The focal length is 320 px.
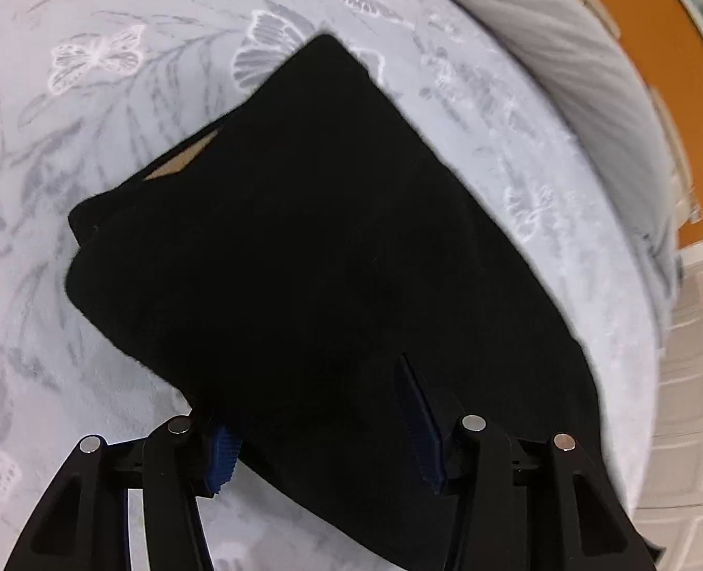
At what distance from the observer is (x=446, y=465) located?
0.071 meters

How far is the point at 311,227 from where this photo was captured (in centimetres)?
14.6

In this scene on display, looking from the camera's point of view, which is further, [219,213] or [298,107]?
[298,107]

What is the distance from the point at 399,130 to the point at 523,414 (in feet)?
0.721

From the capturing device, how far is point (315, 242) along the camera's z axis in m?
0.146

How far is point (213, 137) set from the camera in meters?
0.132

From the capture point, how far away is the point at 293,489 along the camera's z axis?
4.59 inches

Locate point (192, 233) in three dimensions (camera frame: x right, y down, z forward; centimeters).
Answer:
(-6.4, -2.1, 11.8)

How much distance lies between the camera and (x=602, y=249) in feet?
1.475

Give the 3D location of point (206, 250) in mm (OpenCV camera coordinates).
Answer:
(-58, -14, 120)

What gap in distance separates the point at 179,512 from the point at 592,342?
1.480 feet

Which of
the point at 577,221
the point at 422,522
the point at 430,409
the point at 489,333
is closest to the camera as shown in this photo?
the point at 430,409

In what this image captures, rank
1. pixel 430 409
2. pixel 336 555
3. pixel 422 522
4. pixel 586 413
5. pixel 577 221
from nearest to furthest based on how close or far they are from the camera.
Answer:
pixel 430 409 < pixel 336 555 < pixel 422 522 < pixel 586 413 < pixel 577 221

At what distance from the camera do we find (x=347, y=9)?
23.3 cm

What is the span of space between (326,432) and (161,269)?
96mm

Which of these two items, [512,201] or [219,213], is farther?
[512,201]

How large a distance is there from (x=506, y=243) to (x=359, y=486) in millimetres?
198

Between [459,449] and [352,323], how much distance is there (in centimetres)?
8.1

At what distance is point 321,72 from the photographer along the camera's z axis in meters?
0.180

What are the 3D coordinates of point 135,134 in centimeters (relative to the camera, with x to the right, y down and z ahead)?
(-10.2, -7.3, 11.5)

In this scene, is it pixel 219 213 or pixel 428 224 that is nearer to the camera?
pixel 219 213

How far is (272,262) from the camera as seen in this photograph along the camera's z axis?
13.3cm

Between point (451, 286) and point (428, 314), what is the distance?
2.7 cm
